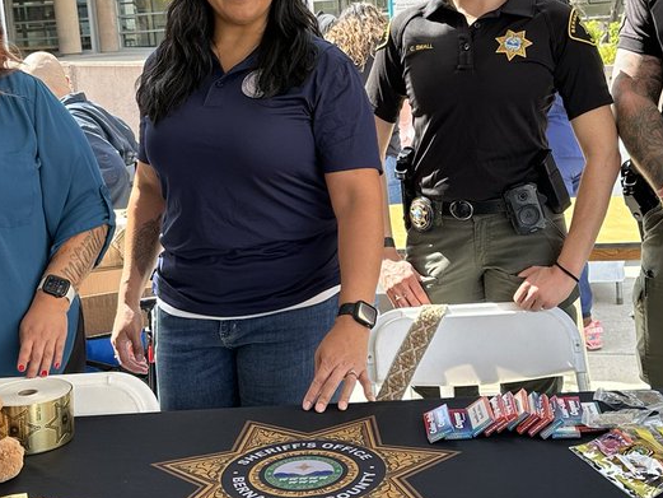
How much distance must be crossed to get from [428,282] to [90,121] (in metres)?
2.23

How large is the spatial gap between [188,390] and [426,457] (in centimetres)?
74

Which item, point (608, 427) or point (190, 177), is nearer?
point (608, 427)

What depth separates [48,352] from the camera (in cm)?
203

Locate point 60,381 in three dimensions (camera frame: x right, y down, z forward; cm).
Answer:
(-46, 22, 170)

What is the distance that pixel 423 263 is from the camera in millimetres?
2520

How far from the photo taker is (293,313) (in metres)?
2.05

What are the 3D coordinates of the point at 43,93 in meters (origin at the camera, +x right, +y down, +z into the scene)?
(-0.63, -0.34, 2.13)

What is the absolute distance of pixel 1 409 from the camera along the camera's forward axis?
1577mm

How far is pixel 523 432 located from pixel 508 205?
0.88 metres

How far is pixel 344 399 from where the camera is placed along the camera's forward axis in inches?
68.5

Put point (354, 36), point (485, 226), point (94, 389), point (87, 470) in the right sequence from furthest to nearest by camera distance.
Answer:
point (354, 36)
point (485, 226)
point (94, 389)
point (87, 470)

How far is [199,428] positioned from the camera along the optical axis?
1.67 meters

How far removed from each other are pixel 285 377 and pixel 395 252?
70 centimetres

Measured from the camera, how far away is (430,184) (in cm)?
244

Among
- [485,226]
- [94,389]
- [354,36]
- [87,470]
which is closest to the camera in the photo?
[87,470]

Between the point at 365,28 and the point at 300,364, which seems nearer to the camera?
the point at 300,364

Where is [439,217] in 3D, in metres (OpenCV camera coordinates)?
(0.27, -0.08, 2.45)

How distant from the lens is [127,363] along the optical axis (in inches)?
86.8

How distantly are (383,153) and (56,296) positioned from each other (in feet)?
2.89

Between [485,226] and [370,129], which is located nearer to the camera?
[370,129]

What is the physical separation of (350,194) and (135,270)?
584 millimetres

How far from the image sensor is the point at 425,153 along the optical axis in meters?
2.44
